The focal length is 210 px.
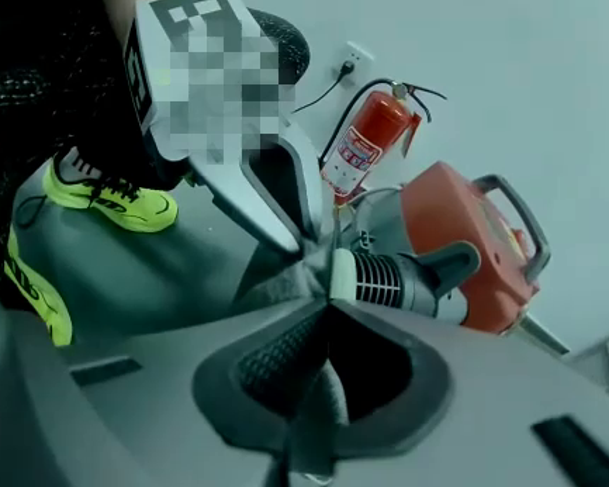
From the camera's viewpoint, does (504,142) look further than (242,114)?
Yes

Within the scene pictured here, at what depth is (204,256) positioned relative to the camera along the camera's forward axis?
0.504 meters

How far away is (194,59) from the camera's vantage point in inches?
3.27

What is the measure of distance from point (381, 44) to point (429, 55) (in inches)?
5.07

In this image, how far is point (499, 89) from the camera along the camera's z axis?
0.992 feet

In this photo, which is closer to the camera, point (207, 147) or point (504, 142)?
point (207, 147)

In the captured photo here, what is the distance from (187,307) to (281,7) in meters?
0.835

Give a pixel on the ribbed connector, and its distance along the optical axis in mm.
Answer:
[370, 279], 150 mm

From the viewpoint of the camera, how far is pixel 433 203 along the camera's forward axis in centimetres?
19.0

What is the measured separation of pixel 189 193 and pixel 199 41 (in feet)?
1.772

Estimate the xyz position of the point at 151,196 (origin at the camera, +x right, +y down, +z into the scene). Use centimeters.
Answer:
(-36.4, -9.4, 44.5)

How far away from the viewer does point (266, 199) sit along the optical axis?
0.140 m

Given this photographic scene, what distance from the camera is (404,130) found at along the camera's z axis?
0.445 meters

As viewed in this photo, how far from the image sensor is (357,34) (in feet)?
1.235

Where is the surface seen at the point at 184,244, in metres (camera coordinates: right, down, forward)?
(-0.289, 0.011, 0.495)

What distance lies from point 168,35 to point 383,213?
0.843 feet

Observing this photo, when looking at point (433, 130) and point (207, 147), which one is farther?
point (433, 130)

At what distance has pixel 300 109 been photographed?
1.957 ft
